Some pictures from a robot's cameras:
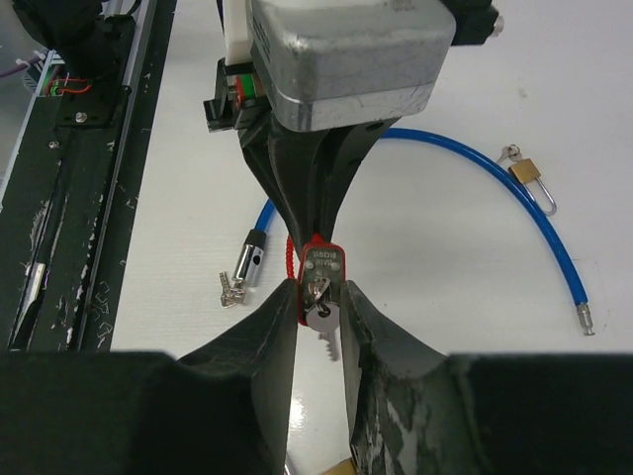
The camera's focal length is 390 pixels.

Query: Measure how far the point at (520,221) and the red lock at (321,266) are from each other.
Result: 378 millimeters
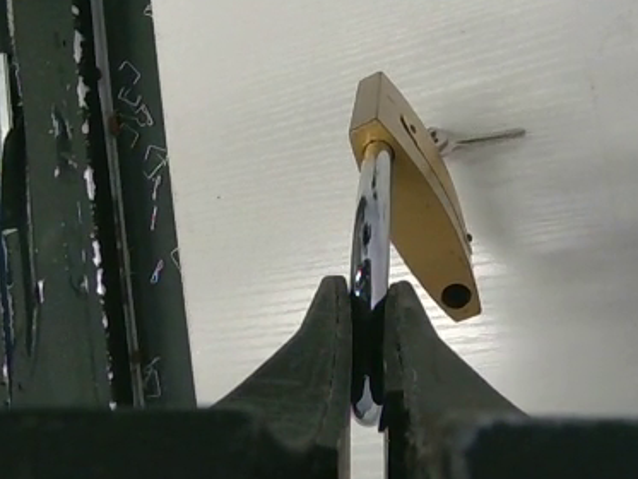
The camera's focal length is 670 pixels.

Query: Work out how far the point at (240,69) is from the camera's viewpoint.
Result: 306 millimeters
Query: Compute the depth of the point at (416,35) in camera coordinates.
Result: 273 millimeters
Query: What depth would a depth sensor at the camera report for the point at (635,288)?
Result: 237 millimeters
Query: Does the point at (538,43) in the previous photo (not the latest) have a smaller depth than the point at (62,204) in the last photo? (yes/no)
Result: no
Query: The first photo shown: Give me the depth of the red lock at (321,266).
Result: 154 millimeters
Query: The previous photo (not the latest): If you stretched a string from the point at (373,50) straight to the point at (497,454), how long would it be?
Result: 77 millimeters
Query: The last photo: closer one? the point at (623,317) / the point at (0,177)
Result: the point at (623,317)
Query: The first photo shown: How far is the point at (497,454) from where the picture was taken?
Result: 29 millimeters
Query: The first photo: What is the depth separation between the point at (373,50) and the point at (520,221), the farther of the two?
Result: 368 millimeters
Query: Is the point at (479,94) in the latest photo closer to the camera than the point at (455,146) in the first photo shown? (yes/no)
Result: yes
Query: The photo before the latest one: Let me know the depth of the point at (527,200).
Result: 450 millimeters
